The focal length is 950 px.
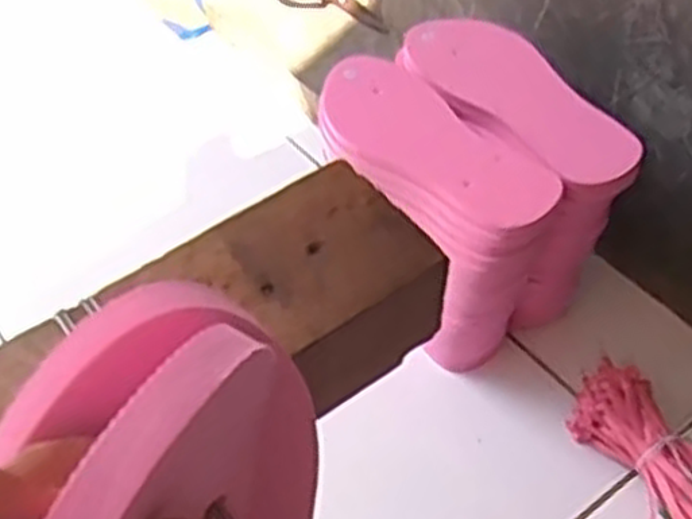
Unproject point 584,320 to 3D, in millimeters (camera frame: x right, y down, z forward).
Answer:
(233, 59, 928)

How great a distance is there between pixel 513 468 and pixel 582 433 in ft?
0.250

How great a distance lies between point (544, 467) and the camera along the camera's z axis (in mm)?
863

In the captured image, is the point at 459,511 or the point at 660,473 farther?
the point at 459,511

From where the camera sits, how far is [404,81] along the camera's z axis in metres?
0.832

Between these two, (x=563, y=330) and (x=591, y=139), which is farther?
(x=563, y=330)

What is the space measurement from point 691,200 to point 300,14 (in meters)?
0.549

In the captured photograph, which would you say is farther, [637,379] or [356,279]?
[637,379]

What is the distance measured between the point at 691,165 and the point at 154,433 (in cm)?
73.4

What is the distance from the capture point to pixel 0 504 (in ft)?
0.541

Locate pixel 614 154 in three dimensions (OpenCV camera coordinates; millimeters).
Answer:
(212, -83, 754)

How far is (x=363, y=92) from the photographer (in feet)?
2.709

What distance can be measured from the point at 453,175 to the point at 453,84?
0.354 feet

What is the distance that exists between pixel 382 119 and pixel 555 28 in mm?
196

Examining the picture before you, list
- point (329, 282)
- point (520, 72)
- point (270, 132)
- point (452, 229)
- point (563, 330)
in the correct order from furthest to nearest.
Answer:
1. point (270, 132)
2. point (563, 330)
3. point (520, 72)
4. point (452, 229)
5. point (329, 282)

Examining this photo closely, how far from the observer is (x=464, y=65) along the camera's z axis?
0.840 meters

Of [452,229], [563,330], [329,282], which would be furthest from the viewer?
[563,330]

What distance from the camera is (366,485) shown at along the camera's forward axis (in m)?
0.869

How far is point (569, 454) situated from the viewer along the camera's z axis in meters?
0.860

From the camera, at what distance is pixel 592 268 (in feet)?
3.143

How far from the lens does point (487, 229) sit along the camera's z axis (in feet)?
2.407

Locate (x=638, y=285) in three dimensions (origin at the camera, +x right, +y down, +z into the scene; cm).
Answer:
(28.8, 2.5, 93.6)

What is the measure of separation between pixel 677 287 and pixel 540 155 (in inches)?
9.41
